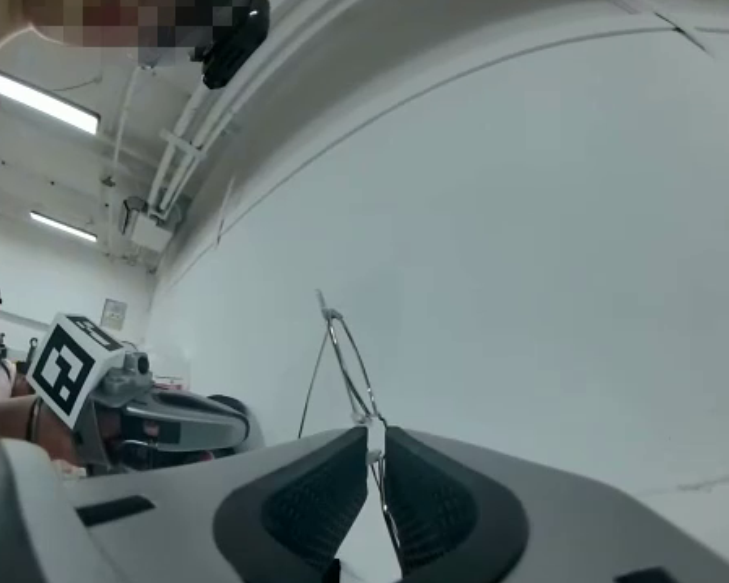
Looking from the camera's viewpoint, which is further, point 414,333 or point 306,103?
point 306,103

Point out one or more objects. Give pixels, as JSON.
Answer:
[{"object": "thin wire glasses", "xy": [348, 361]}]

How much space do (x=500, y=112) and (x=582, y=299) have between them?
48.7 cm

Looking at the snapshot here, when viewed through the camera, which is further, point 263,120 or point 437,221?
point 263,120

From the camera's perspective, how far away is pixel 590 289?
28.7 cm

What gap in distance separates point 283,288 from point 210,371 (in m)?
0.66

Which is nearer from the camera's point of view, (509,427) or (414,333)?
(509,427)

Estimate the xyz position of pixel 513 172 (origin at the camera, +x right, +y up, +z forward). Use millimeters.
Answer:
(295, 245, 424)

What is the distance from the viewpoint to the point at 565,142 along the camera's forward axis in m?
0.36

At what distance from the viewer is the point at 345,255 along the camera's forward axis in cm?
65.0

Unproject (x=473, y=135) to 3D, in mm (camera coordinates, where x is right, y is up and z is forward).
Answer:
(255, 382, 514)

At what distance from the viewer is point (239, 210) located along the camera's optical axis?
1363 mm

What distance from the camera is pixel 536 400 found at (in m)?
0.29

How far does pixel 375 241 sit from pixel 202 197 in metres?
2.74

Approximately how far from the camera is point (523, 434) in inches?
11.27

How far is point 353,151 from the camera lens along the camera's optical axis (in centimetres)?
79.7

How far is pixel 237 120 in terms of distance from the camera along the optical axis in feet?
6.51

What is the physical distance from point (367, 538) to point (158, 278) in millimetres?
4600
